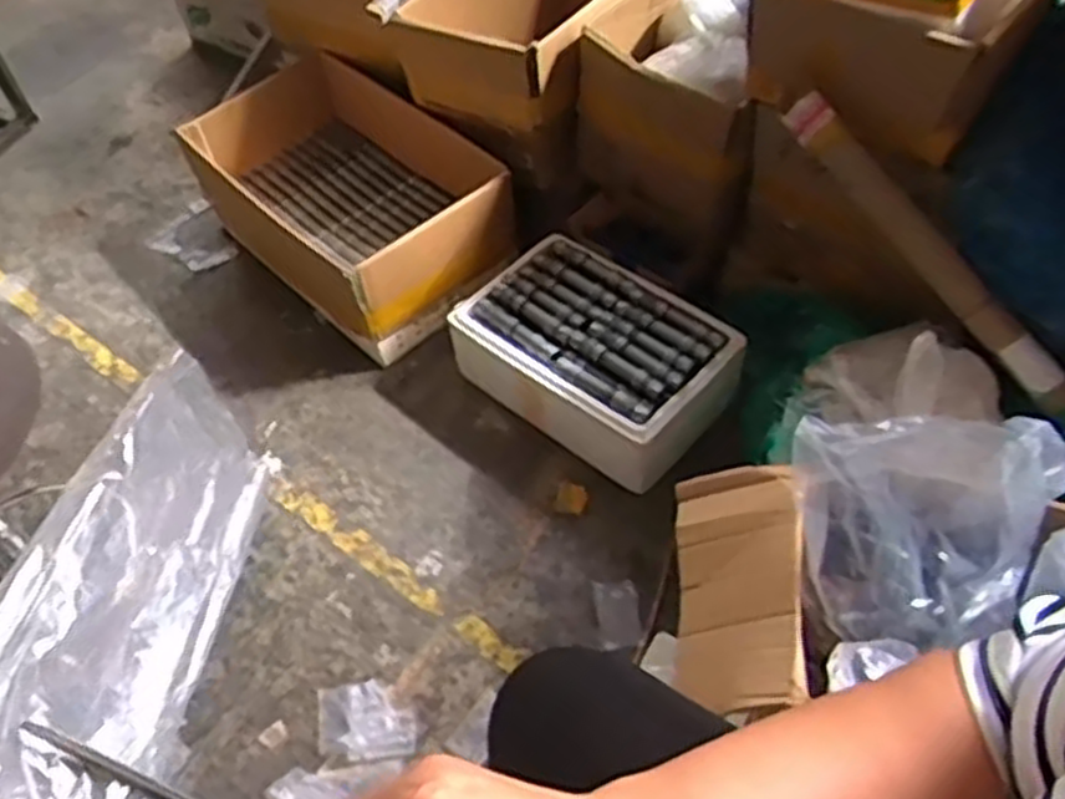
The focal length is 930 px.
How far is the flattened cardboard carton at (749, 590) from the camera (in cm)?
102.6
